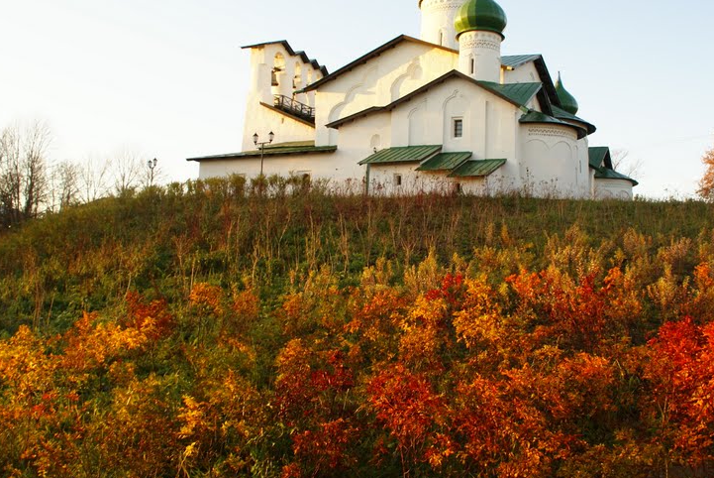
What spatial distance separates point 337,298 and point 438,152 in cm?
1891

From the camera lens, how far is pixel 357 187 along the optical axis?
2304 cm

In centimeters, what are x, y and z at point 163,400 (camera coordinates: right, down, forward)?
(-143, 120, 551)

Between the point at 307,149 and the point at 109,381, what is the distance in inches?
976

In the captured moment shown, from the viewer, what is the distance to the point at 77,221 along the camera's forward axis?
51.5 ft

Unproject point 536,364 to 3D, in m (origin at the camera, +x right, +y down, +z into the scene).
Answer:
(1.34, 0.94, 5.29)

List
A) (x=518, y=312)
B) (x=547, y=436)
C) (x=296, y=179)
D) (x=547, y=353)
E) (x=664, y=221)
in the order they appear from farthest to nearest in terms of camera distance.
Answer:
(x=296, y=179), (x=664, y=221), (x=518, y=312), (x=547, y=353), (x=547, y=436)

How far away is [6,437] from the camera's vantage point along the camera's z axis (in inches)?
231

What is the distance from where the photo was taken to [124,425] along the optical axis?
16.0 feet

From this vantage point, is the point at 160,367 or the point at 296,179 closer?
the point at 160,367

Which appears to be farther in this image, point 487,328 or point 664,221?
point 664,221

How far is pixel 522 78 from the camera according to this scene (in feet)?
104

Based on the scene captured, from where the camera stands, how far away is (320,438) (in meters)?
4.56

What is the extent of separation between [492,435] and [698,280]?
21.0 ft

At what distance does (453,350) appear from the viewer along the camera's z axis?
674cm

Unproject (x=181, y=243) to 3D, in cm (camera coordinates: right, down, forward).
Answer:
(-320, 8, 1348)

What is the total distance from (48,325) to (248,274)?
9.86 feet

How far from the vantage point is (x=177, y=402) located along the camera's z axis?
5.90m

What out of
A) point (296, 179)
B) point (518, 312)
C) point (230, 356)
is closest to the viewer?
point (230, 356)

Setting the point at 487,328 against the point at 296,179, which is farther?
the point at 296,179

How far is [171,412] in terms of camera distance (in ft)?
17.2

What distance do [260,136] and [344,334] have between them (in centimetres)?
3102

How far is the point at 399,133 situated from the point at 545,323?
21336 mm
